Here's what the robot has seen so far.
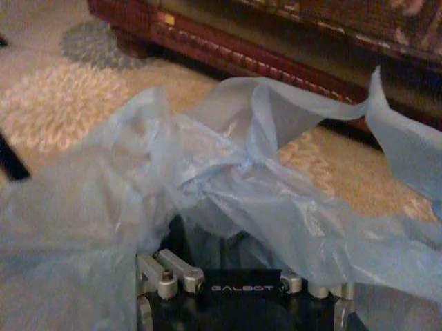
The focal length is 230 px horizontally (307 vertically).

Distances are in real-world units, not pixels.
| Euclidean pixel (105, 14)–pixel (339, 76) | 75.9 cm |
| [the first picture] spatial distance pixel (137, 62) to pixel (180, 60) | 15.6 cm |
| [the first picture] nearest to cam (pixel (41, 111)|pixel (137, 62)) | pixel (41, 111) |
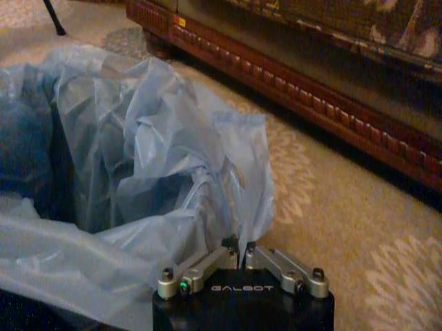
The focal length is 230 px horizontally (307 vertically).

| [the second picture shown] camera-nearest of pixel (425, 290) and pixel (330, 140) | pixel (425, 290) |
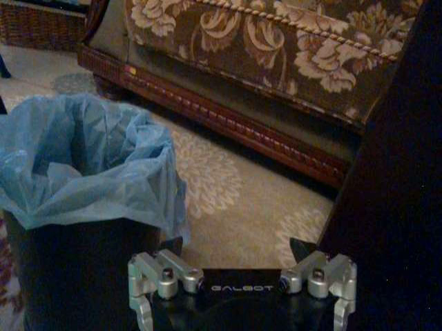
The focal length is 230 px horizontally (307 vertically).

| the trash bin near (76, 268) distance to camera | 29.4 cm |
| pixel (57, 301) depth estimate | 31.6 cm |
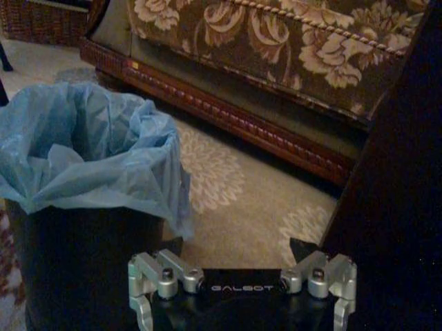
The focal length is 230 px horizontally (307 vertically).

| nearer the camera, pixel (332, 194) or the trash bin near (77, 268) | the trash bin near (77, 268) |
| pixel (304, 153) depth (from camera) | 84.7 cm |
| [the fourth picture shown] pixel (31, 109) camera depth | 30.1 cm |
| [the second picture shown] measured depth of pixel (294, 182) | 61.1 cm |
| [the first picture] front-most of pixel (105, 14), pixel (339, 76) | pixel (339, 76) |
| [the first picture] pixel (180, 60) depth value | 85.4 cm |
